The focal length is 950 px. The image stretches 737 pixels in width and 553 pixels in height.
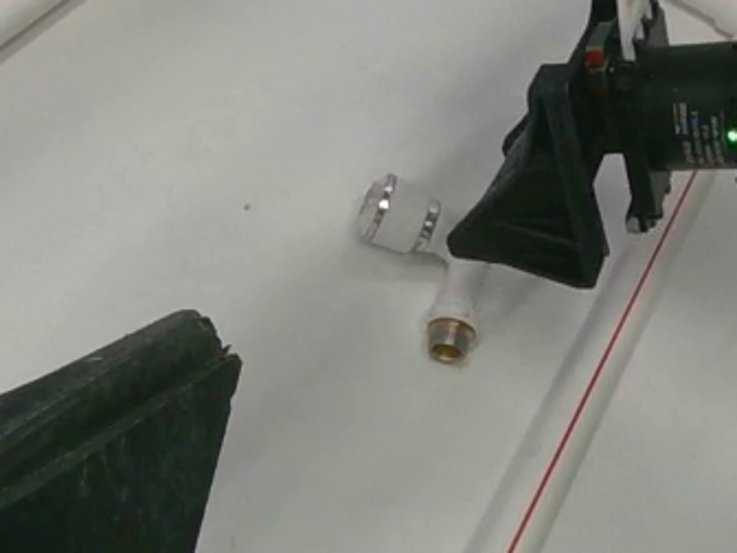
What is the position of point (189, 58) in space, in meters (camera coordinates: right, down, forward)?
(-0.102, -0.128, 0.577)

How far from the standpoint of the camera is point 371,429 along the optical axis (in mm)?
472

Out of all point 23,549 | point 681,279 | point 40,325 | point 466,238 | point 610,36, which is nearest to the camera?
point 23,549

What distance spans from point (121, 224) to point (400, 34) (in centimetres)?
21.9

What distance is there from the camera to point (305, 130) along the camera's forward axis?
0.560 meters

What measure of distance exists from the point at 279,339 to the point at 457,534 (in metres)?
0.129

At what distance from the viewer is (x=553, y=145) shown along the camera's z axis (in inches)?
14.79

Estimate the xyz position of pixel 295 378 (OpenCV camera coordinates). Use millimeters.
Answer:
(-33, 49, 480)

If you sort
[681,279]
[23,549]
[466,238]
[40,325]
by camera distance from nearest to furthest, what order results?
[23,549] < [466,238] < [40,325] < [681,279]

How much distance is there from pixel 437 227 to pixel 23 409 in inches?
16.21

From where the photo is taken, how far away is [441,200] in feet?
1.693

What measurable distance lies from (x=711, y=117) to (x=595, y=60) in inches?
2.13

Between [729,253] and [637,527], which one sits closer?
[637,527]

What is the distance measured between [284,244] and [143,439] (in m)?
0.397

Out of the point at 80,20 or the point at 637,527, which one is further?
the point at 80,20

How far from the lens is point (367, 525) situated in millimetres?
448

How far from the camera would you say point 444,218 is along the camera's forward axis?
1.695 feet

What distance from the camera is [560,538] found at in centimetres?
45.6

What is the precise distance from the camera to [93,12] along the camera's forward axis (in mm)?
583

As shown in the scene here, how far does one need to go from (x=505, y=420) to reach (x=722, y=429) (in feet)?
0.403

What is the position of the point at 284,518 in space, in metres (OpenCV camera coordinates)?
(-0.035, 0.108, 0.446)

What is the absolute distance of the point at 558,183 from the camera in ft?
1.278
